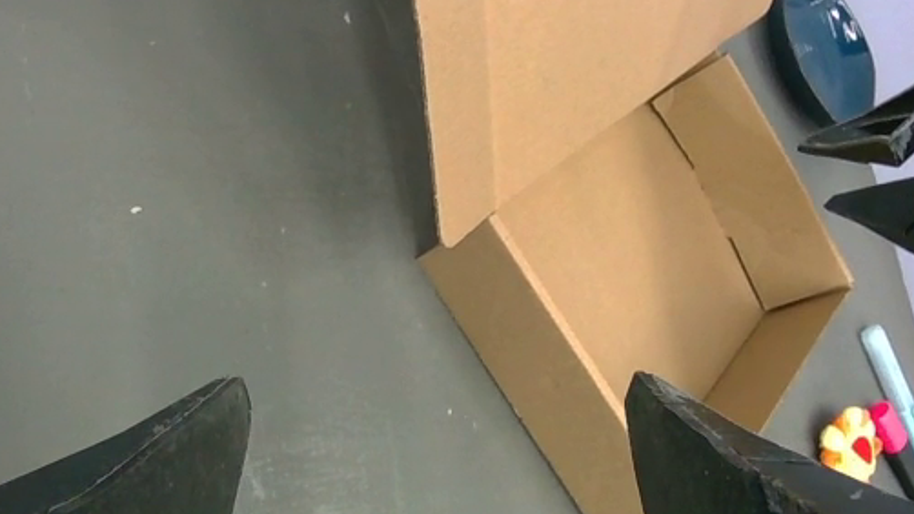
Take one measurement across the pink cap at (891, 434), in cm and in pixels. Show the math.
Physical size ≈ 4.0 cm
Edges: (879, 404), (899, 451)
Size in pixels = sqrt((899 - 879)^2 + (451 - 404)^2) = 51 px
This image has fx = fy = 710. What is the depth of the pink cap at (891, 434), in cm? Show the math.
Distance = focal length * physical size / size in pixels = 710 * 4.0 / 51 = 55.7 cm
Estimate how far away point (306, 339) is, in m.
0.313
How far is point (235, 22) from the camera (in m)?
0.333
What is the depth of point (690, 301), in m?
0.475
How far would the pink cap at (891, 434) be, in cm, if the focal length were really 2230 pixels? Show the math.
Distance = focal length * physical size / size in pixels = 2230 * 4.0 / 51 = 174.9 cm
